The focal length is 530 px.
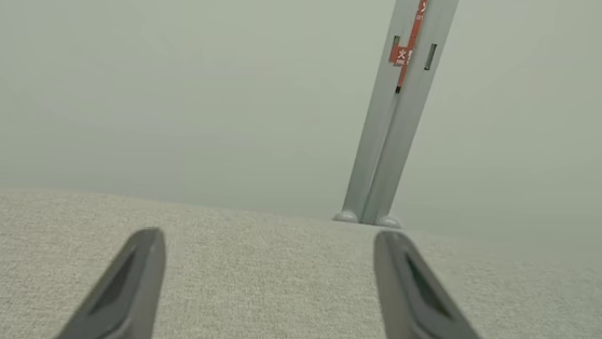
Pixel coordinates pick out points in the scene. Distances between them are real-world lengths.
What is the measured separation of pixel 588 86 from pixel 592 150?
10.0cm

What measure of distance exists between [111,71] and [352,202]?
1.291 feet

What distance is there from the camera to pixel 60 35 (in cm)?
66.9

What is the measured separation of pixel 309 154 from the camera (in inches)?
30.37

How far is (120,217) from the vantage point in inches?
16.26

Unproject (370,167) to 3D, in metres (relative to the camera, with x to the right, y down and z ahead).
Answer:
(0.102, -0.002, 0.793)

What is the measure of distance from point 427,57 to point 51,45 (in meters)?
0.497

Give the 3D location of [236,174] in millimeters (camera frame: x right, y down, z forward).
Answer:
(-94, 7, 770)

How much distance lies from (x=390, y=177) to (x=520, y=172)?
19.6cm

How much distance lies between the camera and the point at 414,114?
0.767m

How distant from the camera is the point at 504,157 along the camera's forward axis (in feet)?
2.645

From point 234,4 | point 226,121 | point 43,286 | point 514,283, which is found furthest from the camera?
point 226,121

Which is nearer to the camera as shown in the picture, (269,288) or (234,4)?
(269,288)

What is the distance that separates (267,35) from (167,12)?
0.130 meters

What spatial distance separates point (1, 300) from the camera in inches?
11.44

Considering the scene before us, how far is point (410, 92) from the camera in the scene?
2.475 feet

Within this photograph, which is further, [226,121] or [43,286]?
[226,121]

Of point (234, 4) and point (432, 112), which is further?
point (432, 112)

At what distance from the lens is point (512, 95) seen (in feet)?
2.529

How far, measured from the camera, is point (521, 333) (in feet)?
1.190

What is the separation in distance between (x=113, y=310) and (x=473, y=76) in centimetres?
73.9

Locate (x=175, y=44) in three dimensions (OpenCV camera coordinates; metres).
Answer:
(-0.164, -0.163, 0.692)

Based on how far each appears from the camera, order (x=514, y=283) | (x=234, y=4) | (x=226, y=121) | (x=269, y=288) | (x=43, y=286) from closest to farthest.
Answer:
1. (x=43, y=286)
2. (x=269, y=288)
3. (x=514, y=283)
4. (x=234, y=4)
5. (x=226, y=121)
